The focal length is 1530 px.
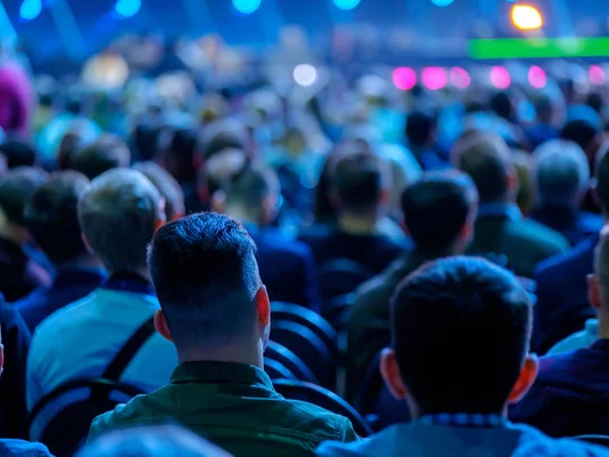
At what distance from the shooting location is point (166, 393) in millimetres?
3027

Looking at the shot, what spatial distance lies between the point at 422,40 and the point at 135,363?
26.1 m

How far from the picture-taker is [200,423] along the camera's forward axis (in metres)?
2.93

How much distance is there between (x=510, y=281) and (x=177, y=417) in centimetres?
73

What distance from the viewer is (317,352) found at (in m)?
5.12

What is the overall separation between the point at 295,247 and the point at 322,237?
1147 mm

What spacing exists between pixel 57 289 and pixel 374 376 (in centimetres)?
124

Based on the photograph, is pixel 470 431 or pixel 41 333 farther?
pixel 41 333

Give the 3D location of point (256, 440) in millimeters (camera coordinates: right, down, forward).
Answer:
(-91, 404, 2913)

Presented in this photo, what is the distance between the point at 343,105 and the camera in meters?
20.0

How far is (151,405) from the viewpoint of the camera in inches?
119

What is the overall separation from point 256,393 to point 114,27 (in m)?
25.0

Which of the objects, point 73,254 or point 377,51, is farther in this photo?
point 377,51

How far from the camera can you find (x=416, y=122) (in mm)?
12817

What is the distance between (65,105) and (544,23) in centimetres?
1301

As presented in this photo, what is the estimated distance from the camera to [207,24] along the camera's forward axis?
30642 millimetres

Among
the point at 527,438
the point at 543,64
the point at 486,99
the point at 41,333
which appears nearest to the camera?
the point at 527,438

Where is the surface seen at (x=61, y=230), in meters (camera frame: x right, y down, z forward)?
(-0.86, 0.01, 5.40)

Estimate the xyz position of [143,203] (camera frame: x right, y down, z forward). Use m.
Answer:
(-0.51, -0.08, 4.82)

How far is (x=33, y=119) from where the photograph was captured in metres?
15.6

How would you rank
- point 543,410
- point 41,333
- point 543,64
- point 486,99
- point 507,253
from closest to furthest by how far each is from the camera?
point 543,410, point 41,333, point 507,253, point 486,99, point 543,64

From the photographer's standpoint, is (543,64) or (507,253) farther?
(543,64)

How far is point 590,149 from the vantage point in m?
9.91
